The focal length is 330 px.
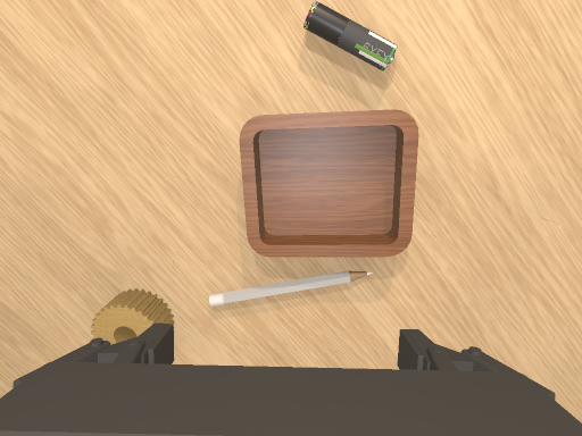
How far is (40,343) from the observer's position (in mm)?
270

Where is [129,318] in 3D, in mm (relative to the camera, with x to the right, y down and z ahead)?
(-110, 69, 228)

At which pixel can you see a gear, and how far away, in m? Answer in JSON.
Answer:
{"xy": [131, 315], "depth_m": 0.227}

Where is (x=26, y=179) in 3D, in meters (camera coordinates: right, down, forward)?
(-0.182, -0.026, 0.230)

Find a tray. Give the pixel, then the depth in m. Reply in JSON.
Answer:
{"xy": [330, 183], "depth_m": 0.209}

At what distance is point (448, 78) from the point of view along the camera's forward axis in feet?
0.62

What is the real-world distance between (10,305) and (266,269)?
0.21m

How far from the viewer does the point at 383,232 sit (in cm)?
21.5

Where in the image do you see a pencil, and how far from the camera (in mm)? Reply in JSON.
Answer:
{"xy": [285, 287], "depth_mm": 227}

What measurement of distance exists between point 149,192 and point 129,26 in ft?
0.33

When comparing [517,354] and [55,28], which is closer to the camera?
[55,28]

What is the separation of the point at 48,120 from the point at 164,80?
0.276ft

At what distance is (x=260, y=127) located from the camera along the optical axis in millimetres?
186

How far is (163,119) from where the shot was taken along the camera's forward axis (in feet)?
0.69

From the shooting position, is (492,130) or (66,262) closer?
(492,130)

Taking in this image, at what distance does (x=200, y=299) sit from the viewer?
0.24m

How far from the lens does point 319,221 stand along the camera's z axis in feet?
0.71

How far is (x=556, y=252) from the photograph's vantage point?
0.697 feet

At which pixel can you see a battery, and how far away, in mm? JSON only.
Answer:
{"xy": [349, 35], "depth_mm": 175}

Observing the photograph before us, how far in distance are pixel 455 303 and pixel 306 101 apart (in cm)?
16.7

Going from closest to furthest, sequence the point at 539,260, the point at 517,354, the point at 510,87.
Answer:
the point at 510,87
the point at 539,260
the point at 517,354
